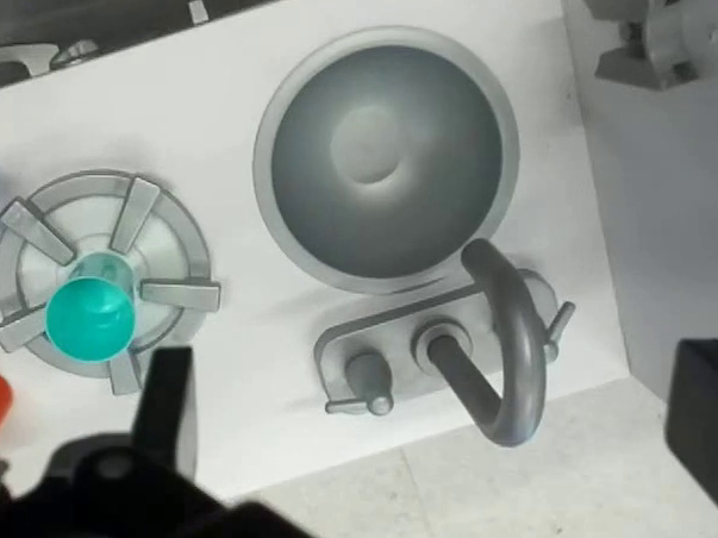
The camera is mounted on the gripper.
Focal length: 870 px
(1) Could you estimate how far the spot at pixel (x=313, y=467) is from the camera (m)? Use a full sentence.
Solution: Relative to the camera, the spot at pixel (x=313, y=467) sits at a depth of 0.583 m.
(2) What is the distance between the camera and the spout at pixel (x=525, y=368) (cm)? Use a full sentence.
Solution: The spout at pixel (x=525, y=368) sits 40.9 cm from the camera.
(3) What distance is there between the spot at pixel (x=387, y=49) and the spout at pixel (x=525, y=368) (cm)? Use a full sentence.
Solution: The real-world distance between the spot at pixel (x=387, y=49) and the spout at pixel (x=525, y=368) is approximately 21.5 cm.
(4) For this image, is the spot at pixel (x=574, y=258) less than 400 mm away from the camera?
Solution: No
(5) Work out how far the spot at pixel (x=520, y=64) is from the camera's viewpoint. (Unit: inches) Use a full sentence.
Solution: The camera sees the spot at pixel (x=520, y=64) at a depth of 21.0 in.
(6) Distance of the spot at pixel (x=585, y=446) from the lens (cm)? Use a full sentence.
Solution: From where the picture was taken, the spot at pixel (x=585, y=446) is about 113.2 cm away.
